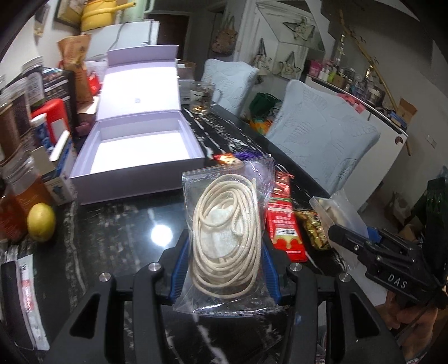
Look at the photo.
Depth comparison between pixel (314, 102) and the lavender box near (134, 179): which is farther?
Pixel (314, 102)
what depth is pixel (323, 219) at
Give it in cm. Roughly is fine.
16 cm
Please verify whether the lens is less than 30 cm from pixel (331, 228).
Yes
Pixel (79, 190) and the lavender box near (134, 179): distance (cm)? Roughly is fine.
10 cm
